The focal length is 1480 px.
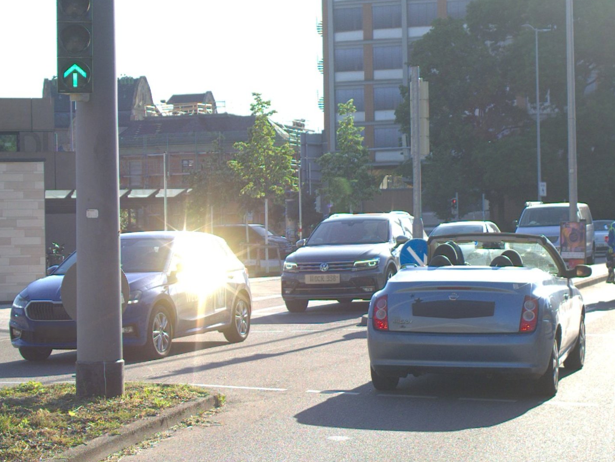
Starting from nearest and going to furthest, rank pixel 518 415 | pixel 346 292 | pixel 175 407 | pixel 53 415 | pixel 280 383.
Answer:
pixel 53 415 → pixel 175 407 → pixel 518 415 → pixel 280 383 → pixel 346 292

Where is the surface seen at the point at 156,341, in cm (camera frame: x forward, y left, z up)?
(1637, 167, -122)

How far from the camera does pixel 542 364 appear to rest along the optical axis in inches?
478

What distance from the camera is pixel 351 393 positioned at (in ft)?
43.5

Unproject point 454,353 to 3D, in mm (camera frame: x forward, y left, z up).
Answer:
(12167, -1210, -996)

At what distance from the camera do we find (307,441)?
10.4 meters

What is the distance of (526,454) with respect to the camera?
32.2ft

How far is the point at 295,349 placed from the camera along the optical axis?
17568 mm

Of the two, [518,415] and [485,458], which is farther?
[518,415]

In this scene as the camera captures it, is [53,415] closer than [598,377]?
Yes

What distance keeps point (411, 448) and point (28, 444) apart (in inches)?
103

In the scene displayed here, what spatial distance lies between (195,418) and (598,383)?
4.81 meters

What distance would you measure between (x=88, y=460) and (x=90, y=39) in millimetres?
3614

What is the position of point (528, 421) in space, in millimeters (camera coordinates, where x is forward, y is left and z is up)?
(11512, -1719, -1467)

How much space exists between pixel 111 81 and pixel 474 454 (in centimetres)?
398

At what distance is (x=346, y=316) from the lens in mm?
24210

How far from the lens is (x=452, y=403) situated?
12.6 m

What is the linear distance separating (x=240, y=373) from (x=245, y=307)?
13.2ft

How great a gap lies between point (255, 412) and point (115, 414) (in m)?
1.46

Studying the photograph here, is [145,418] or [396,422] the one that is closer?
[145,418]

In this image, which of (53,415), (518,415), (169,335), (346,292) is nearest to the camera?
(53,415)

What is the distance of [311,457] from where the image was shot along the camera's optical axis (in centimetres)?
957

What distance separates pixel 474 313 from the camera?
1224cm
